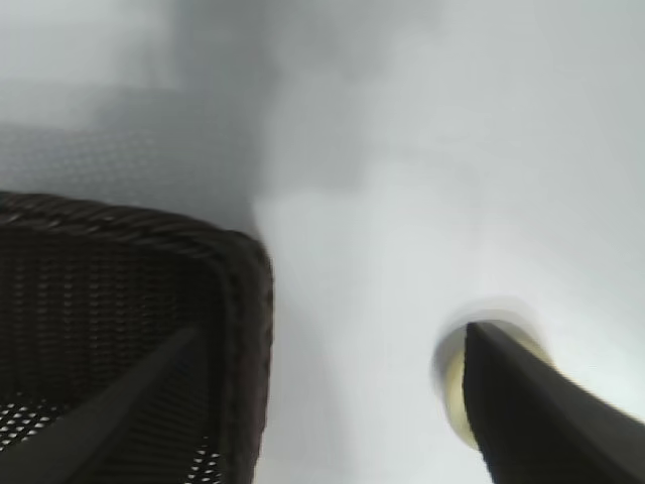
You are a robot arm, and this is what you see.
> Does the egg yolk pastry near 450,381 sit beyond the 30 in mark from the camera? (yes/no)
No.
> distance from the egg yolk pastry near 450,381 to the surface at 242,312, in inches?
About 5.6 in.
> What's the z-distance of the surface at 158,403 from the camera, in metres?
About 0.092 m.
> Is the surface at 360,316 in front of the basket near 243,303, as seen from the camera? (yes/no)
No.
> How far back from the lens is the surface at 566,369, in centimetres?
About 28.1 cm.
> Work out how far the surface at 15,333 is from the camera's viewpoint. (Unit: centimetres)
About 35.1 cm.
